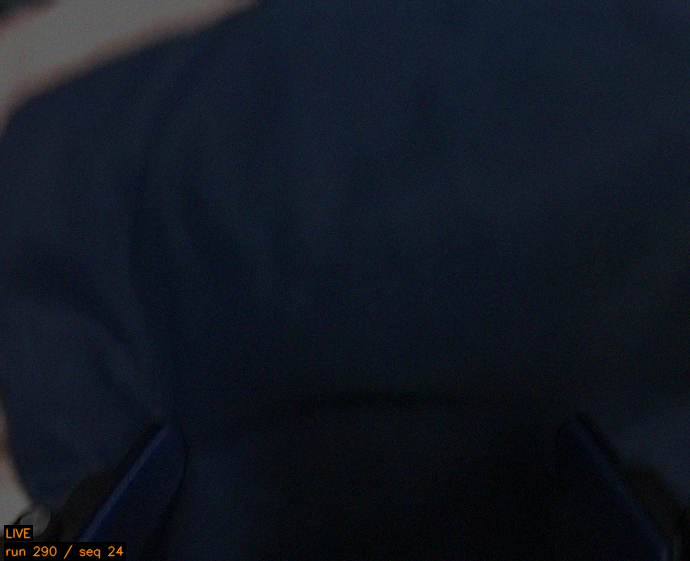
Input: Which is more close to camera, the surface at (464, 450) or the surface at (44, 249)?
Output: the surface at (464, 450)
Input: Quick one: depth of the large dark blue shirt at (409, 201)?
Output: about 12.9 centimeters
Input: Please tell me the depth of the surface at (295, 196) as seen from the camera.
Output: about 13.4 centimeters
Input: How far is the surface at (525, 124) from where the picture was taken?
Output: about 12.8 centimeters
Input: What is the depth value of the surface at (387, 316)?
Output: about 12.5 centimeters
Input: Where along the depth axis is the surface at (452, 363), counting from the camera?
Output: about 12.1 centimeters
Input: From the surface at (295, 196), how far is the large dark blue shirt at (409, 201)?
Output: about 3.3 centimeters
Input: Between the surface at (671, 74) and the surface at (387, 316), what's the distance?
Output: about 13.3 centimeters
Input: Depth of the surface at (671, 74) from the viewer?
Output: about 12.5 centimeters
